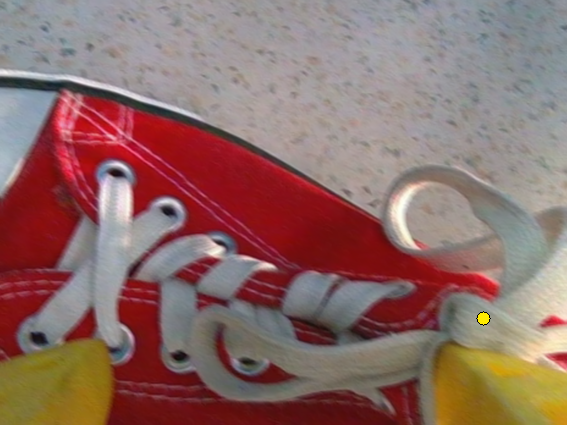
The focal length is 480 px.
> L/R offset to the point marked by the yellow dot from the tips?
3.8 cm to the right
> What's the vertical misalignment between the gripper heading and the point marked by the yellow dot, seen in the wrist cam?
1.5 cm up
